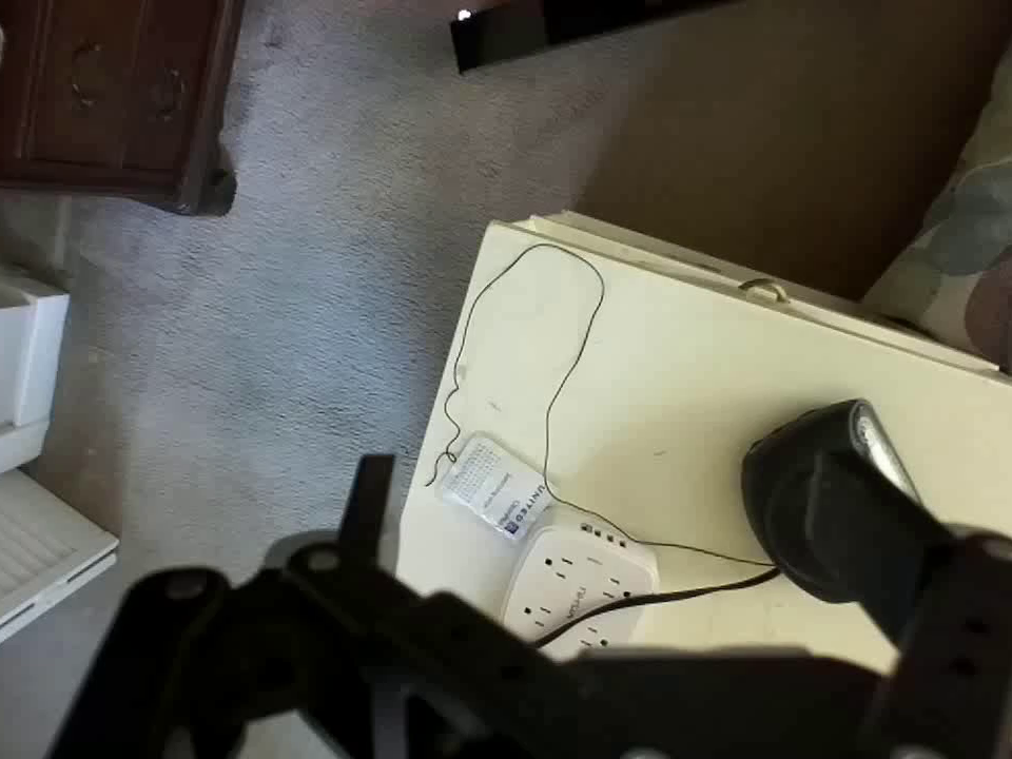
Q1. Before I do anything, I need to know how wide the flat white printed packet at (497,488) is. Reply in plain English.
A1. Probably around 7.7 centimeters.

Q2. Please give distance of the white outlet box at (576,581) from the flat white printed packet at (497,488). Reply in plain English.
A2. roughly 9.3 centimeters

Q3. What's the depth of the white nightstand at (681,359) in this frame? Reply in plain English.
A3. Estimated at 56.5 centimeters.

